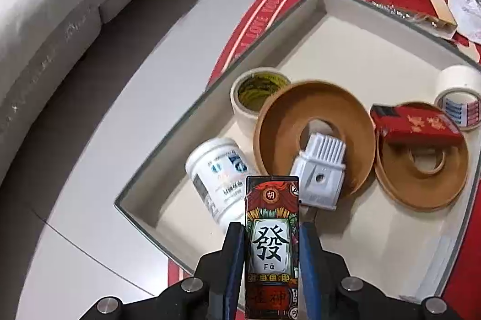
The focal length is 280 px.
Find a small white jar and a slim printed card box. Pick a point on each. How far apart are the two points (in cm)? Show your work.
Small white jar: at (218, 178), depth ≈ 15.9 cm
Slim printed card box: at (272, 247), depth ≈ 11.3 cm
Offset across the image ≈ 4.0 cm
Depth offset = 15.9 − 11.3 = 4.6 cm
Total distance = √(offset across the image² + depth offset²) = √(4.0² + 4.6²) = 6.1 cm
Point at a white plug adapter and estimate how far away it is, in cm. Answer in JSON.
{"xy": [321, 173], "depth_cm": 15.9}
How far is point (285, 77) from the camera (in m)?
0.201
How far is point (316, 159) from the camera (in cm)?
15.7
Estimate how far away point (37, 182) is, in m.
0.649
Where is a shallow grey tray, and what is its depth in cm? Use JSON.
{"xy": [168, 160], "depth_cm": 19.0}
